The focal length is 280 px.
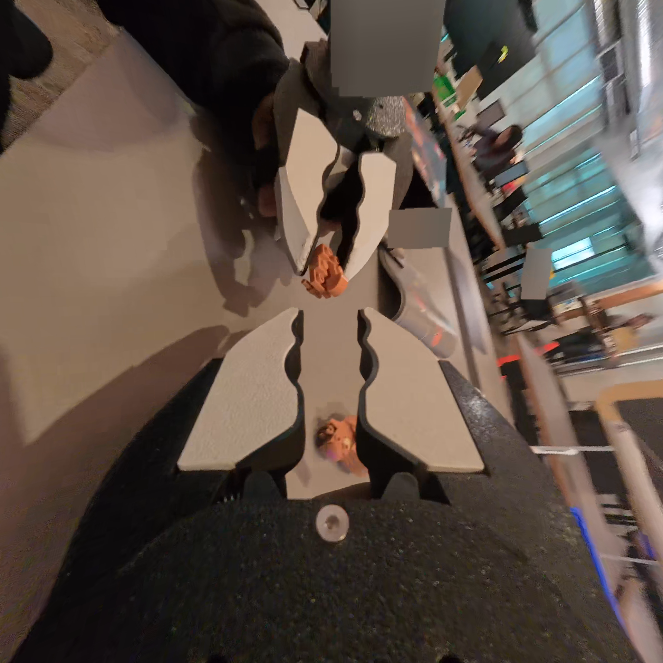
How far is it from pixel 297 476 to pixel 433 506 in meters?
0.165

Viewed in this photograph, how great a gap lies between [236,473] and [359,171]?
167mm

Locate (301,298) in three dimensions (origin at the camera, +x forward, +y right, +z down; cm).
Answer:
(25.8, -2.7, -3.1)

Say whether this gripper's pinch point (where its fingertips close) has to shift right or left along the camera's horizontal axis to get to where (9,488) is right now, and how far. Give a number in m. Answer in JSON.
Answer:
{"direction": "left", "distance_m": 0.124}

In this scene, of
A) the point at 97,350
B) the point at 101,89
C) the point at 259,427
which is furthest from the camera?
the point at 101,89

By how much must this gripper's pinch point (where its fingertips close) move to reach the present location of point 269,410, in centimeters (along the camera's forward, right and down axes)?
(-6.8, -1.6, 3.1)

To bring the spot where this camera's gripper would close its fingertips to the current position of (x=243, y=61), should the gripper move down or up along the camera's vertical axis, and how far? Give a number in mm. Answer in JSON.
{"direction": "up", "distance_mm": 206}

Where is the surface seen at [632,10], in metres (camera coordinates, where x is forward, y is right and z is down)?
(3.516, 3.808, -4.061)

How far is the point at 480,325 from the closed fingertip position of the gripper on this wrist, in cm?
60.9

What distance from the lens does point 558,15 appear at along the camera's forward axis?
179.78 inches

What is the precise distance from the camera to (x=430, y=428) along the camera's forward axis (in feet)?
0.234

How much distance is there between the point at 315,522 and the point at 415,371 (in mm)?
54

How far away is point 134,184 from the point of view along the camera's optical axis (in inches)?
7.16

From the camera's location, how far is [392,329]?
11.0 cm

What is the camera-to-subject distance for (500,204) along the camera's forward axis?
165.59 inches

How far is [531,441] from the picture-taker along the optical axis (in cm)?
154.4

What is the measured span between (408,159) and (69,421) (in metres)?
0.239

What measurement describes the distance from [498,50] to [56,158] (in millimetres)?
3750

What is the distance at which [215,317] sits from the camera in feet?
0.629

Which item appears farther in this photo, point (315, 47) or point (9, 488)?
point (315, 47)

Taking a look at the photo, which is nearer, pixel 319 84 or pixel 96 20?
pixel 319 84

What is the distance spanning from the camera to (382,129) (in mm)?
176

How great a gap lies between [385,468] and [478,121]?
16.758 ft

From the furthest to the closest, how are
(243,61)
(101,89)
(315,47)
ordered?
(243,61), (101,89), (315,47)

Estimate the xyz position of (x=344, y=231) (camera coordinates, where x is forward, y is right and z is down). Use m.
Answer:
(0.167, 0.008, -0.060)

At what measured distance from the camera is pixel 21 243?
134 mm

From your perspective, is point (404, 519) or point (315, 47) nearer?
point (404, 519)
